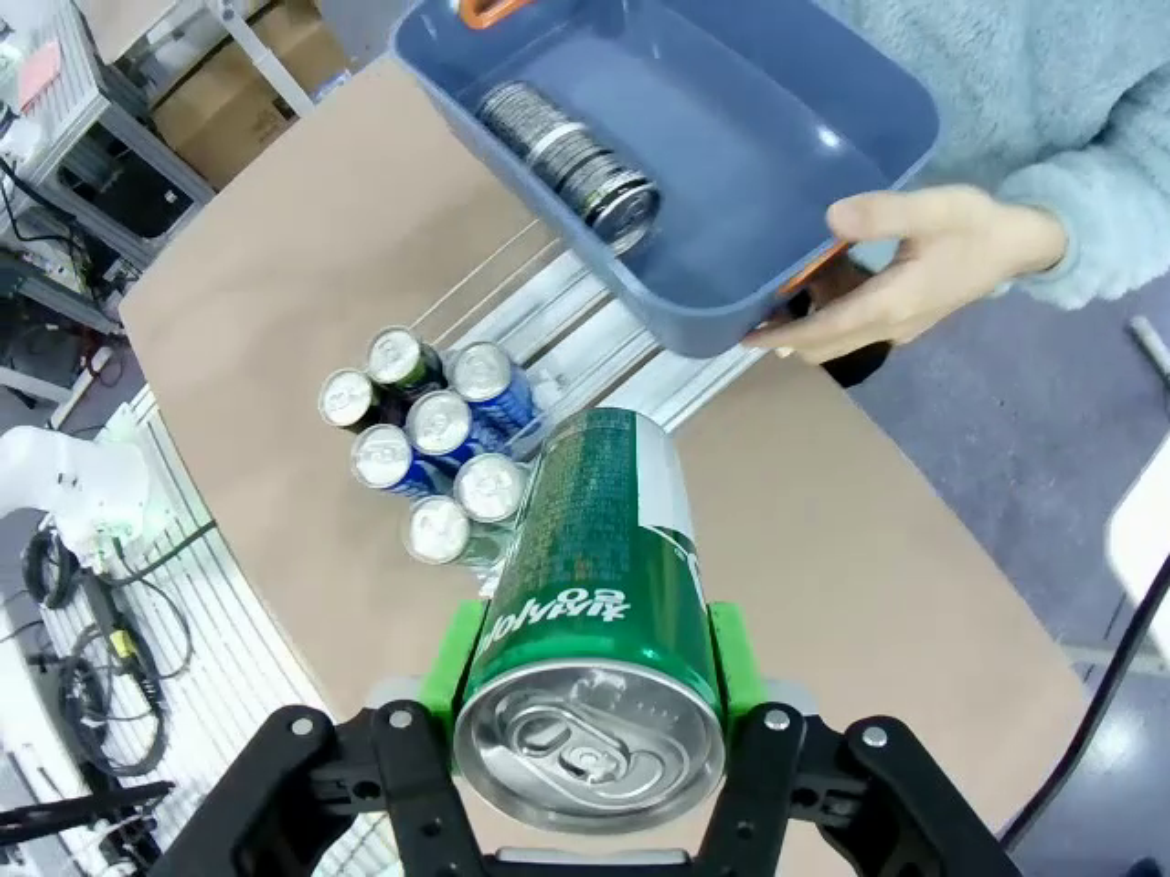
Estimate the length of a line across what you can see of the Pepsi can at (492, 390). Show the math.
True size ≈ 4.9 cm
Endpoints: (474, 409), (518, 365)
Size in the image = sqrt((518 - 474)^2 + (409 - 365)^2) = 62 px
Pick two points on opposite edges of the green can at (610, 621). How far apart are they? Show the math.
True size ≈ 4.2 cm
Endpoints: (485, 621), (708, 621)
Size in the image = 708 - 485 = 223 px
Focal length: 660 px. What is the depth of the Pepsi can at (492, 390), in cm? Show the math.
Depth = focal length * true size / size in the image = 660 * 4.9 / 62 = 52.2 cm
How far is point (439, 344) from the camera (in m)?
0.674
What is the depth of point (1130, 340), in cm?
141.0
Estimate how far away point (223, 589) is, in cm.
80.4
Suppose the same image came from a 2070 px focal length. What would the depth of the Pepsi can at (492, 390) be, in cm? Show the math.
Depth = focal length * true size / size in the image = 2070 * 4.9 / 62 = 163.6 cm
